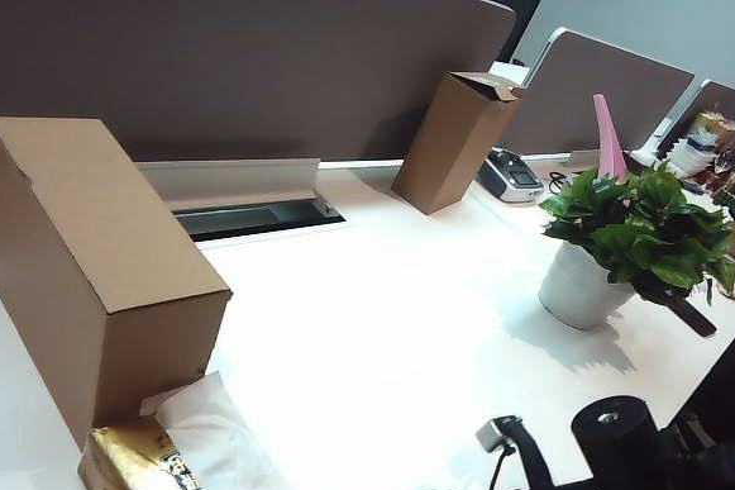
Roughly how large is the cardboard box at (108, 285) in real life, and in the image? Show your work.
Real size ≈ 25.7 cm
Edges: (16, 117), (166, 390)
Apparent size = √((166 - 16)² + (390 - 117)²) = 311 px
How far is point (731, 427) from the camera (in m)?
1.831
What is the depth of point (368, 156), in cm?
110.8
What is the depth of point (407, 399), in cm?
69.1
